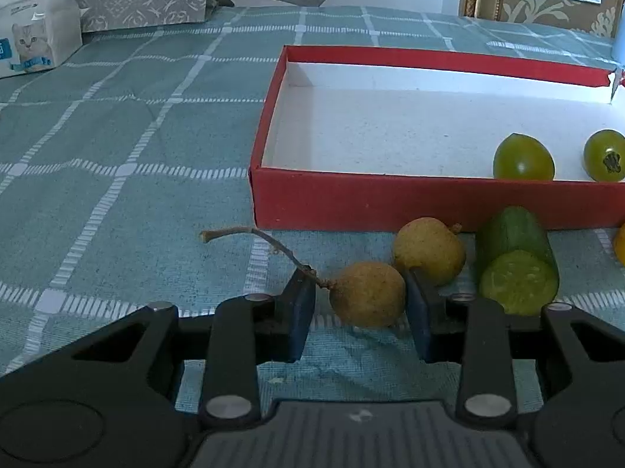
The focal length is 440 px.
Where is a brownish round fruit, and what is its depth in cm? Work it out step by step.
Position in the image: (368, 296)
Endpoints: (367, 261), (367, 327)
Size in the image = 327 - 261 = 66 px
Actual size ≈ 2.2 cm
Depth = focal length × actual size / size in the image = 440 × 2.2 / 66 = 14.7 cm
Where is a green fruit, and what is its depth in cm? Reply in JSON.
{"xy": [522, 158], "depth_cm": 22.4}
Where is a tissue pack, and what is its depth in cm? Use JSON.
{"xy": [30, 35], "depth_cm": 35.1}
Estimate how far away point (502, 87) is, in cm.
36.5
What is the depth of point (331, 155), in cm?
26.3
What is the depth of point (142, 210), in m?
0.207
